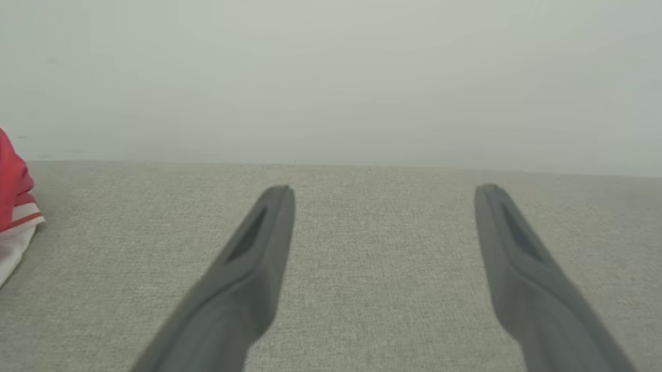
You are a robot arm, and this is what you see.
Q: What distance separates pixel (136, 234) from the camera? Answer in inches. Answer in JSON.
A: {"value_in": 14.0}
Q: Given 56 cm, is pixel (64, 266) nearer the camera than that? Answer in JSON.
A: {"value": true}
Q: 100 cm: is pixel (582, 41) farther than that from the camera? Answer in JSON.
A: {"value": false}
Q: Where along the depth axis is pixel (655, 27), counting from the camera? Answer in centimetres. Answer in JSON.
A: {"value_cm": 58.8}
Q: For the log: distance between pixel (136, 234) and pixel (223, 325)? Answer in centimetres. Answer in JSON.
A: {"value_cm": 30.7}
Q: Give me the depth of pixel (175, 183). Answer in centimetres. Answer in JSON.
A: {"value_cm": 43.4}
